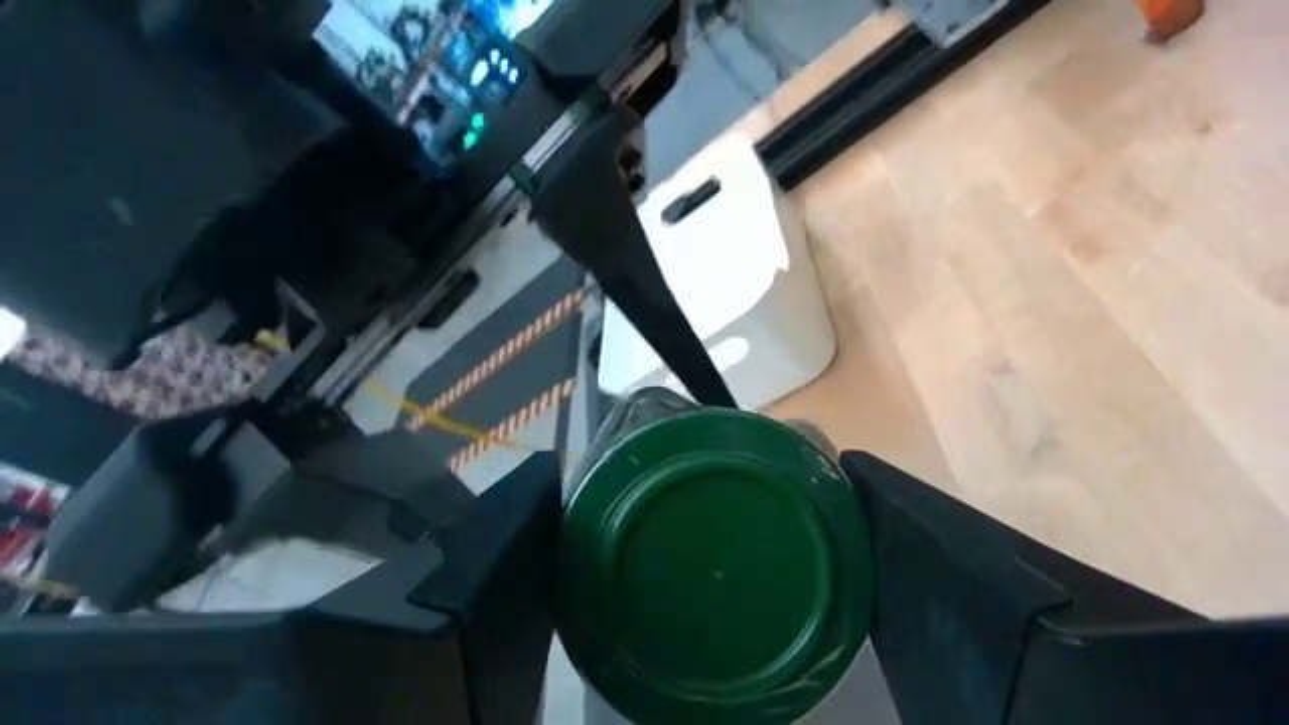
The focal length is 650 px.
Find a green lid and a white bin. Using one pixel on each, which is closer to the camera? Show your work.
Green lid: pixel (713, 546), depth ≈ 8.7 cm
White bin: pixel (736, 262), depth ≈ 44.4 cm
Comparison: 8.7 < 44.4
Closer: green lid
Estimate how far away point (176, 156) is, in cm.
9.3
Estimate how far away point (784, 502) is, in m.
0.087
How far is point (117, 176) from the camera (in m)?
0.092
